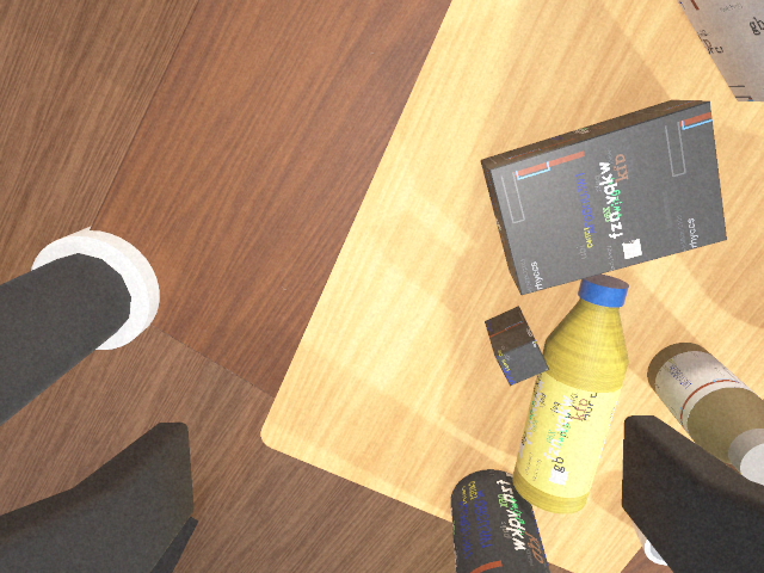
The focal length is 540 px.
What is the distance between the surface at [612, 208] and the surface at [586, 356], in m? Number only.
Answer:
0.098
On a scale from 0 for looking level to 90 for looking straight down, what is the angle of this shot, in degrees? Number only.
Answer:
70
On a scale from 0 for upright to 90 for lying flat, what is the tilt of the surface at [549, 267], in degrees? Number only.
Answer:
90
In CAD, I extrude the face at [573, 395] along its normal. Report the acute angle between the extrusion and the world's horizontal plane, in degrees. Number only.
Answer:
68
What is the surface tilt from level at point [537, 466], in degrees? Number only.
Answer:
45
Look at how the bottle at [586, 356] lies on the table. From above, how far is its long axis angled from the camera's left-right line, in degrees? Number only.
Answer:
83
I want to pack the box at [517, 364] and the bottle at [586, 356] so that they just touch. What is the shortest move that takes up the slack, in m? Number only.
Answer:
0.004
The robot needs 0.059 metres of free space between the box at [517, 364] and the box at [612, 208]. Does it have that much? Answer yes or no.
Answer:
No
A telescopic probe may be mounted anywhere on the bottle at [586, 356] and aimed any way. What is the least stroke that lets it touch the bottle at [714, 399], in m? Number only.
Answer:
0.032
